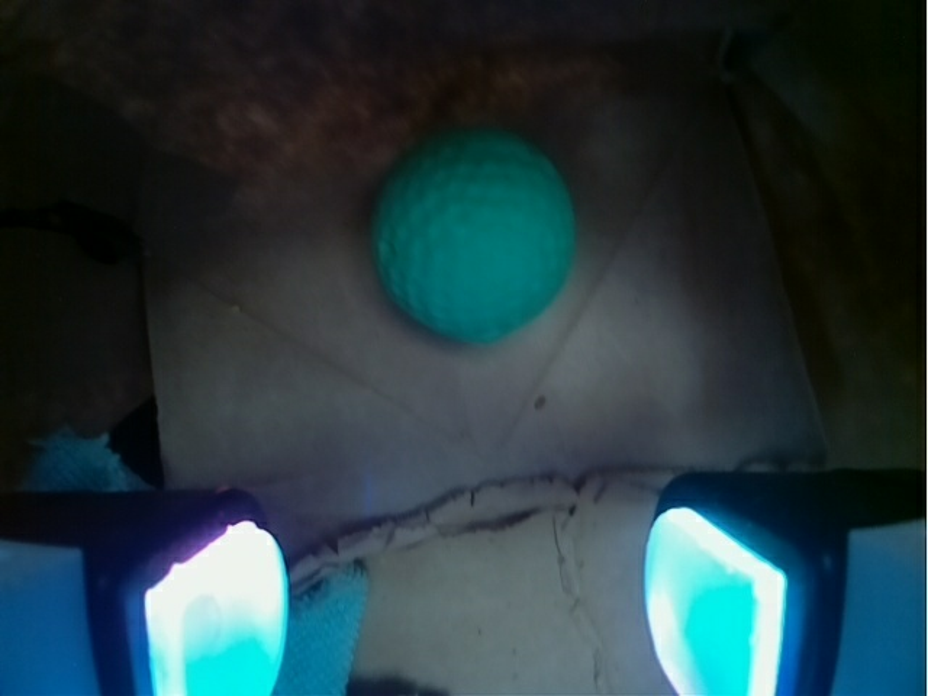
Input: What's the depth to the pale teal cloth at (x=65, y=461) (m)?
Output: Roughly 0.093 m from the viewpoint.
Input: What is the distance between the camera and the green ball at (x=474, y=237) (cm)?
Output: About 8.8 cm.
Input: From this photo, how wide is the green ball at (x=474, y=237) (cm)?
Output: About 4.1 cm across.
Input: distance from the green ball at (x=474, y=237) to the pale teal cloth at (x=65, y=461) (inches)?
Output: Around 3.7 in.
